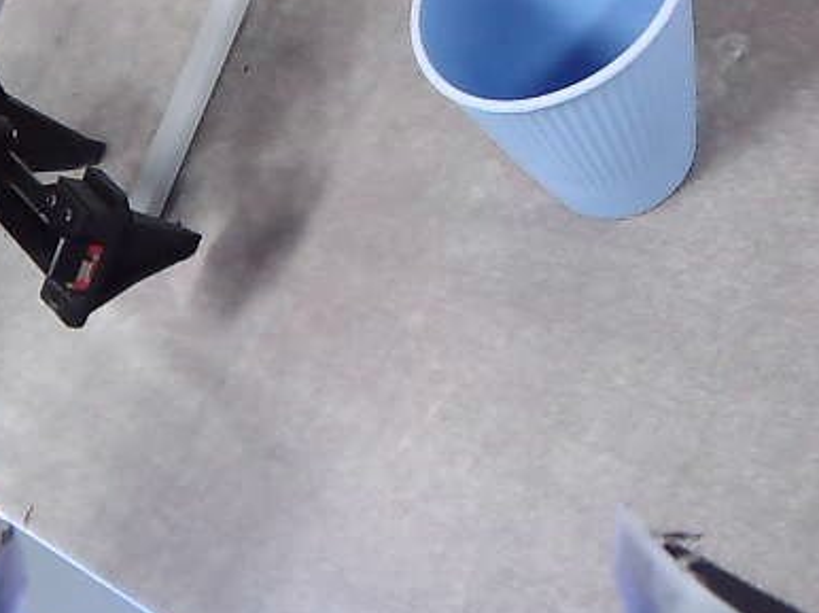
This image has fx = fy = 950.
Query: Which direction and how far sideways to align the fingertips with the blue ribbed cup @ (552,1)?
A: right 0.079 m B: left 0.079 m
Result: A
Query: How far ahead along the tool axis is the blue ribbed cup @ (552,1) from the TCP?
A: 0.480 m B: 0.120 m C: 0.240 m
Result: C
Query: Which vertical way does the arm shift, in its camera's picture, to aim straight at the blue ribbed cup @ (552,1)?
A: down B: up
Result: B
